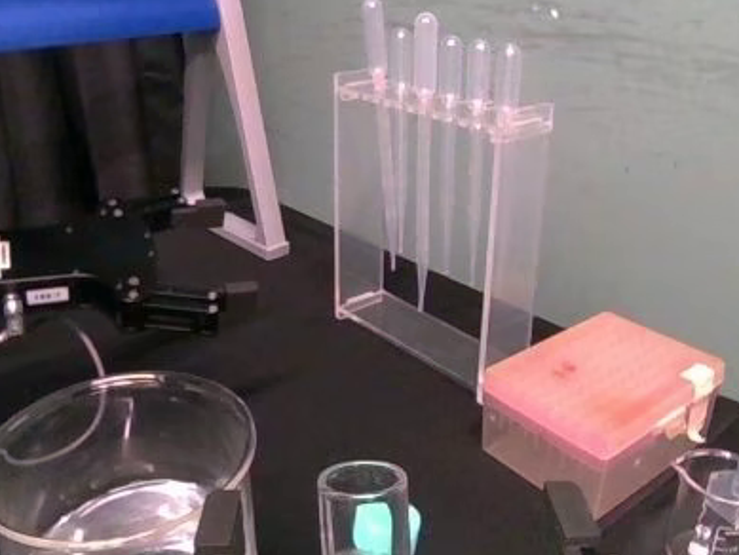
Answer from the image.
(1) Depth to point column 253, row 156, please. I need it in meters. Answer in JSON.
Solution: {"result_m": 0.668}
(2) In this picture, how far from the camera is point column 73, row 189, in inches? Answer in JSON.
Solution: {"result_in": 41.9}
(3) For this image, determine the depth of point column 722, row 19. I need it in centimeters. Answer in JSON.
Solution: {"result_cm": 67.4}
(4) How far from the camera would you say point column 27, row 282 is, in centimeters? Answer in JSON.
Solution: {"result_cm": 38.2}
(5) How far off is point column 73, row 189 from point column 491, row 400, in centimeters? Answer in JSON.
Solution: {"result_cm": 83.4}
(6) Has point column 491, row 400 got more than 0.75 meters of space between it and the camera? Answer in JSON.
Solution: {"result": false}
